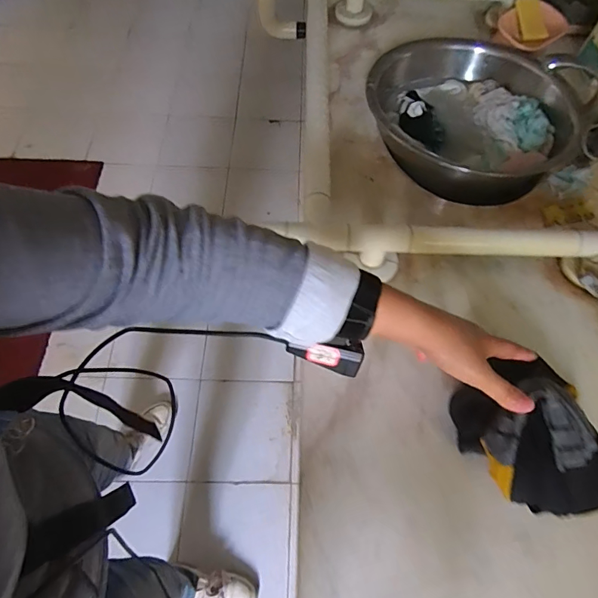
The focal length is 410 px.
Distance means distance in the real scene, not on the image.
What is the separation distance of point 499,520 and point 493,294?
0.281 meters

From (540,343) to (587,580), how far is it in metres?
0.263

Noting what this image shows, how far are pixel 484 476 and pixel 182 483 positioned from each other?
38.52 inches

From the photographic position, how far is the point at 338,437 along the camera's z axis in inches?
18.96

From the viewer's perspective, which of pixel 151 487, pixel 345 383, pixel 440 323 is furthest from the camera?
pixel 151 487

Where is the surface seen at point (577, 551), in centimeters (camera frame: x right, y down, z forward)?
(29.9, 26.9, 43.5)

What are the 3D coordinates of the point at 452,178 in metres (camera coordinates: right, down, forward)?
(0.228, -0.180, 0.592)

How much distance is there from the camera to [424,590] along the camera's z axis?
421 millimetres

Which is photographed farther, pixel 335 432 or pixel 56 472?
pixel 335 432

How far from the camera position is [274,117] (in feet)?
5.942

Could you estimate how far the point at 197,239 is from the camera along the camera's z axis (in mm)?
273

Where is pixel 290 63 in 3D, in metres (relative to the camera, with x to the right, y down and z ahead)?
(-0.033, -0.978, 1.657)

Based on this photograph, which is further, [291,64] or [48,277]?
[291,64]

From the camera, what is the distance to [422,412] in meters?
0.502

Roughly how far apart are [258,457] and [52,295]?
3.677 feet

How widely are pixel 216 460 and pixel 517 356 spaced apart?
1.050m

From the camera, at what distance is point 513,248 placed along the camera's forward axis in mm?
508

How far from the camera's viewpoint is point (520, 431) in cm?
39.1

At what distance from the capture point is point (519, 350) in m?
0.394

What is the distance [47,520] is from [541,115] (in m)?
0.870

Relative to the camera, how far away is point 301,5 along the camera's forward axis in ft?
2.625

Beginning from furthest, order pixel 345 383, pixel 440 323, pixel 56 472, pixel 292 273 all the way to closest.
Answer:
1. pixel 345 383
2. pixel 56 472
3. pixel 440 323
4. pixel 292 273

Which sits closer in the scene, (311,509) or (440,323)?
(440,323)
